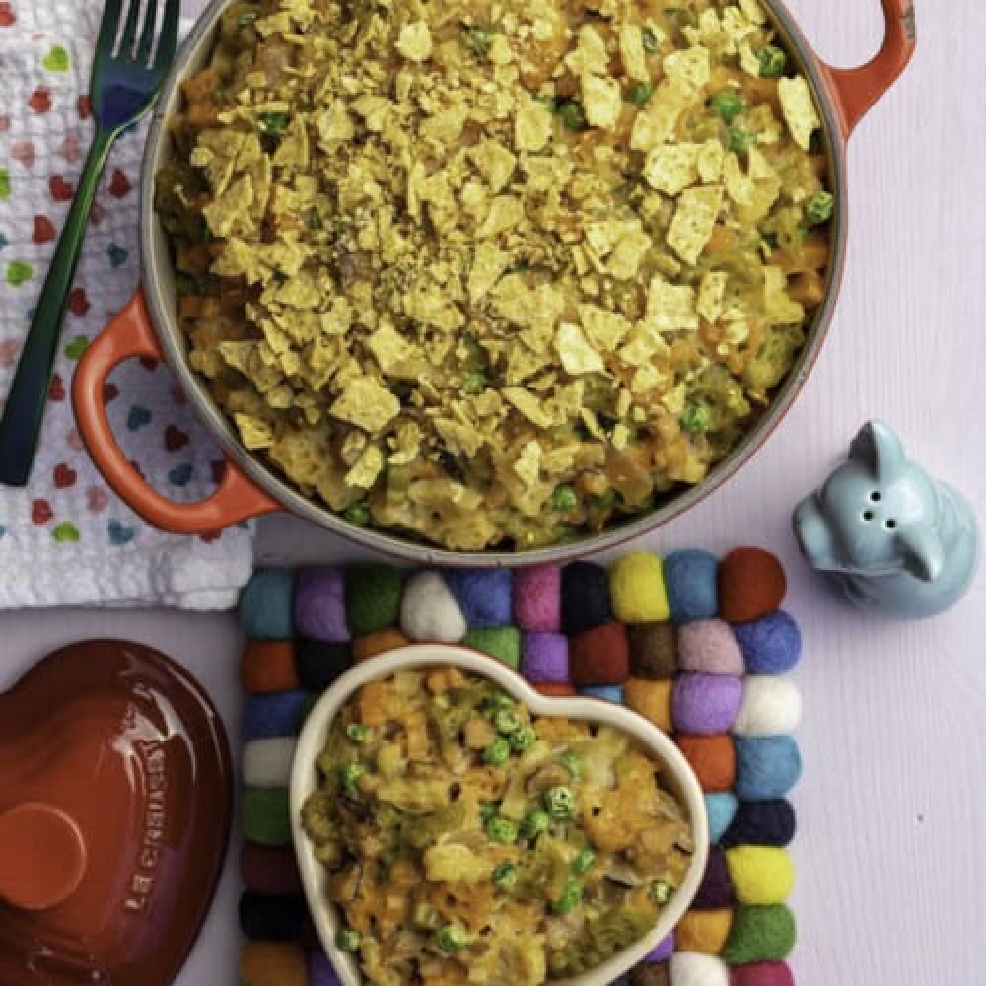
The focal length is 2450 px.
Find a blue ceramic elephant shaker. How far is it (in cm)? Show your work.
Location: (890, 531)
Edges: (835, 470), (953, 602)
Size in pixels = √((953 − 835)² + (602 − 470)²) = 177 px
Actual size ≈ 5.7 cm
Distance from the camera = focal length × actual size / size in pixels = 2450 × 5.7 / 177 = 78.9 cm
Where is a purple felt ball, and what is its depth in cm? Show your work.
Location: (320, 604)
Edges: (316, 568), (328, 641)
Size in pixels = √((328 − 316)² + (641 − 568)²) = 74 px
Actual size ≈ 2.5 cm
Distance from the camera = focal length × actual size / size in pixels = 2450 × 2.5 / 74 = 82.8 cm
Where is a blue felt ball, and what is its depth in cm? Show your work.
Location: (693, 584)
Edges: (691, 549), (693, 618)
Size in pixels = √((693 − 691)² + (618 − 549)²) = 69 px
Actual size ≈ 2.3 cm
Distance from the camera = focal length × actual size / size in pixels = 2450 × 2.3 / 69 = 81.7 cm
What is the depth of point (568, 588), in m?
0.827
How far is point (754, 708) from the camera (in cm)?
81.9
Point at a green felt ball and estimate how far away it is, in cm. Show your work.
Location: (760, 935)
Edges: (722, 957), (793, 915)
Size in pixels = √((793 − 722)² + (957 − 915)²) = 82 px
Actual size ≈ 2.8 cm
Distance from the camera = focal length × actual size / size in pixels = 2450 × 2.8 / 82 = 83.7 cm
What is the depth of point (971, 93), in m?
0.840
